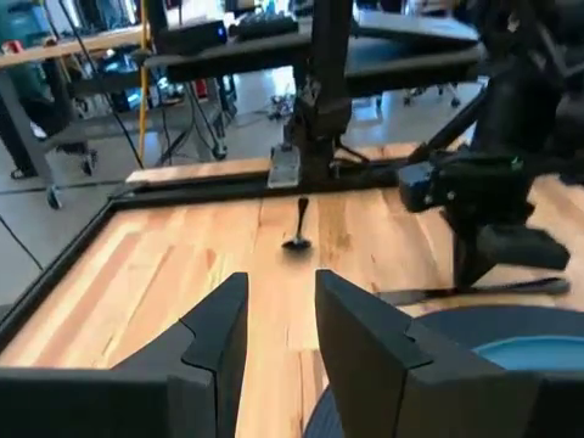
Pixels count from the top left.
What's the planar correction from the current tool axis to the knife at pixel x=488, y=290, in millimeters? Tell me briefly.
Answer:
The gripper should go 241 millimeters right and 151 millimeters down.
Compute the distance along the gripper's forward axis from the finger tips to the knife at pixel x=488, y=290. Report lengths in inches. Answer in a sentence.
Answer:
Measured along the approach axis, the fingertips are short of the knife at pixel x=488, y=290 by 10.5 inches.
